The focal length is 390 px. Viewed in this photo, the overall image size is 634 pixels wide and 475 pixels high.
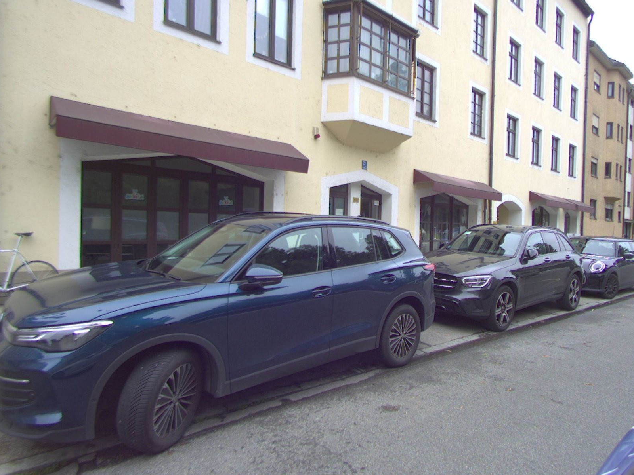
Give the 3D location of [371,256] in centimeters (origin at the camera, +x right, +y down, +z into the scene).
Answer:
(64, 22, 461)

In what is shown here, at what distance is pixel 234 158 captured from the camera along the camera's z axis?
7.88 meters

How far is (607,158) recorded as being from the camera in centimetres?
2726

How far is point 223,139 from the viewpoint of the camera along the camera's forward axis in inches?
312

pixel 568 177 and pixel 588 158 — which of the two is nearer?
pixel 568 177

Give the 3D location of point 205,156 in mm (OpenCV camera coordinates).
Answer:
(-2108, -1485, 7485)

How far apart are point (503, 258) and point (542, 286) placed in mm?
1126

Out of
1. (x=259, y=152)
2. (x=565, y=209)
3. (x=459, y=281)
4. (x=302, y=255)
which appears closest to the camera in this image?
(x=302, y=255)

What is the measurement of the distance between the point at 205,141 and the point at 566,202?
64.5ft

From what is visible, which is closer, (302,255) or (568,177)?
(302,255)

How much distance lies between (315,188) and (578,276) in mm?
6216

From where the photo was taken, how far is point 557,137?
22105 millimetres

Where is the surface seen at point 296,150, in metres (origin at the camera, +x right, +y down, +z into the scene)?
(-0.49, -1.98, 9.25)

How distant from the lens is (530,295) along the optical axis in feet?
21.4

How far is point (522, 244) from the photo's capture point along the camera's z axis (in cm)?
670

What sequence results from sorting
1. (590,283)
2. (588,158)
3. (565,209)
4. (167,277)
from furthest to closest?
(588,158)
(565,209)
(590,283)
(167,277)

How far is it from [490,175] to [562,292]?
998 centimetres

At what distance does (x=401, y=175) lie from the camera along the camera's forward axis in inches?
493

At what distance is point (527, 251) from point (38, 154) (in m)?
8.25

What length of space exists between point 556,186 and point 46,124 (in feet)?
74.8

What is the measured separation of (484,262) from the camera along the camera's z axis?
6.13m

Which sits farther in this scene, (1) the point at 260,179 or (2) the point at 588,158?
(2) the point at 588,158

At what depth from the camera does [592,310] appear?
7.37m
